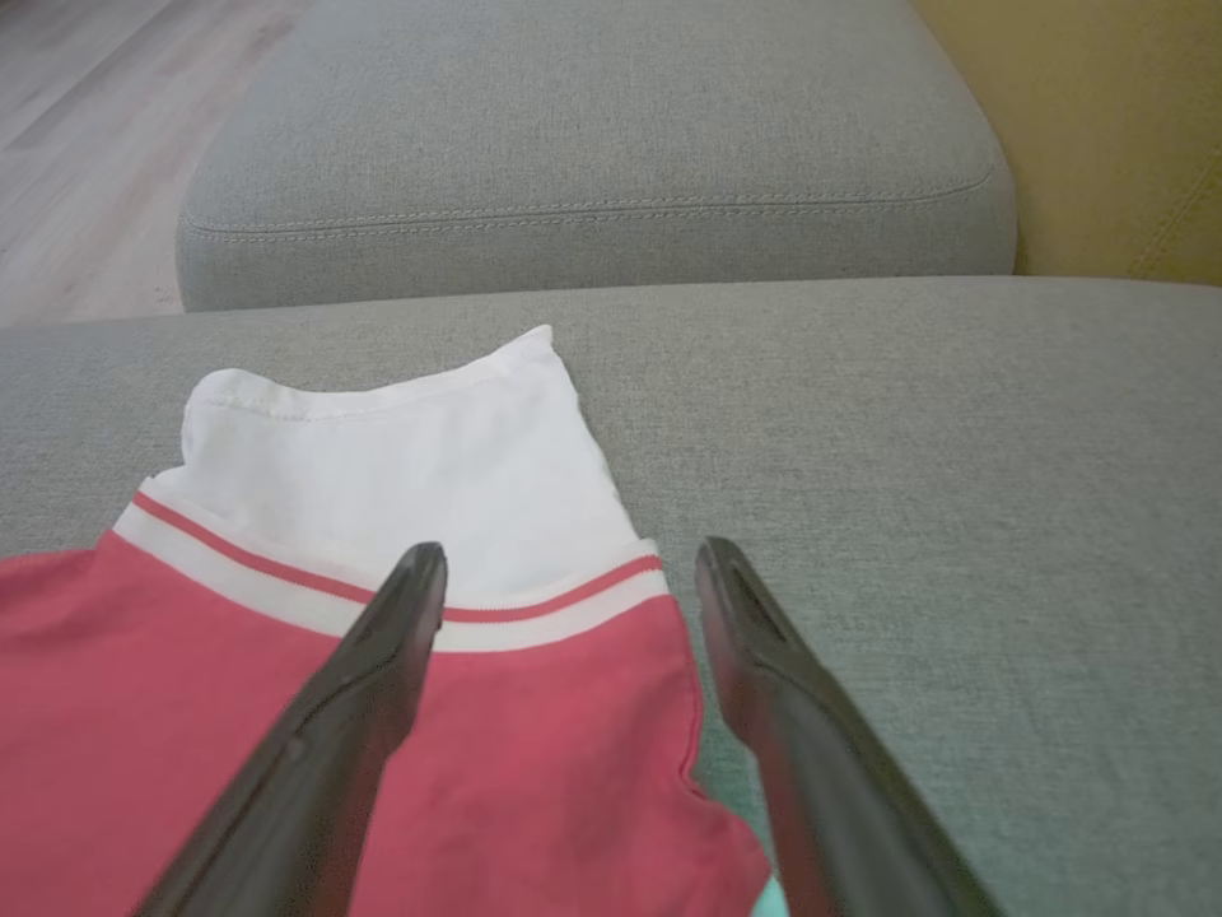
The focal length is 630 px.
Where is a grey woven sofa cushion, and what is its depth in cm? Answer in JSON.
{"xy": [477, 144], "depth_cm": 37.7}
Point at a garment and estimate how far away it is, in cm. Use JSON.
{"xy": [14, 708], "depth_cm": 15.5}
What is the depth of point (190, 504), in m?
0.187
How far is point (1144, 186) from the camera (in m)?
0.322
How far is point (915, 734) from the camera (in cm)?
14.4
